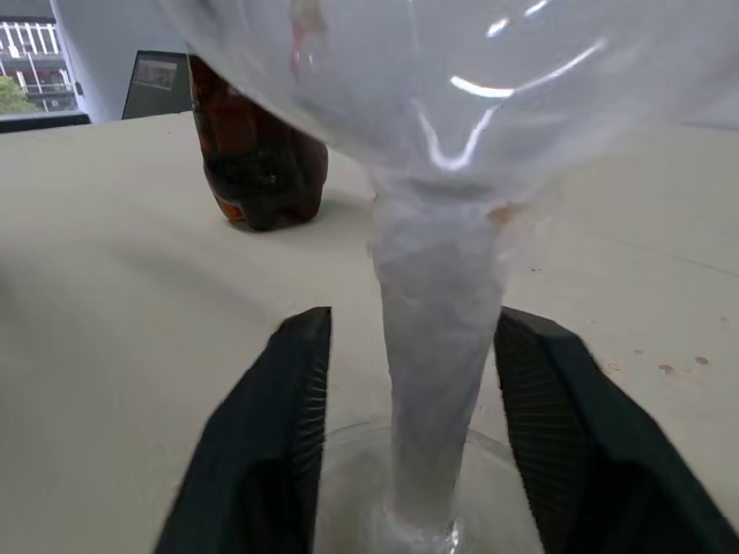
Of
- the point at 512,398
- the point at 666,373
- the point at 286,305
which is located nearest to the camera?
the point at 512,398

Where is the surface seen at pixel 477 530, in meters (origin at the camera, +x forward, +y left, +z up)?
(0.087, -0.022, -0.048)

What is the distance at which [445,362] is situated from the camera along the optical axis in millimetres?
75

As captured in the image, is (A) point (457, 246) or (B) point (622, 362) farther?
(B) point (622, 362)

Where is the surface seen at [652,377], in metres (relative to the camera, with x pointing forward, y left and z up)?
(0.138, -0.088, -0.030)

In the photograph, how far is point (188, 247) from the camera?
232 millimetres

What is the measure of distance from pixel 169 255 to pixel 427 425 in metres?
0.181

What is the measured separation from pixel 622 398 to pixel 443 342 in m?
0.027

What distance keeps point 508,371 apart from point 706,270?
0.159 m

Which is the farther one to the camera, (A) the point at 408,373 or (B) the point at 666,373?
(B) the point at 666,373

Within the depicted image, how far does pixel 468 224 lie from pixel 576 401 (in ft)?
0.098

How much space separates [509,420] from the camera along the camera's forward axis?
0.285ft

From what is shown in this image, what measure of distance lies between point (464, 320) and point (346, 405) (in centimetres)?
4.9

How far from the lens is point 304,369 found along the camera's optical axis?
0.072 m

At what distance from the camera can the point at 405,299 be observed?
7.3 cm

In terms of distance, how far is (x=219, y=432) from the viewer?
0.207 ft

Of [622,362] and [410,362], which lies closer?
[410,362]

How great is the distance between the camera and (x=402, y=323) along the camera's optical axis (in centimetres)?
7.6

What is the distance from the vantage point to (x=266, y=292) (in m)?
0.190

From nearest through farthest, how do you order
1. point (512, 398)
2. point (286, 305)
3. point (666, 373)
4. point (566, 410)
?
point (566, 410), point (512, 398), point (666, 373), point (286, 305)

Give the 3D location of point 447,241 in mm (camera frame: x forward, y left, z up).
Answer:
(68, -12, 6)

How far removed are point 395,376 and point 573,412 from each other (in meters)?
0.031

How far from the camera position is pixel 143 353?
155 millimetres
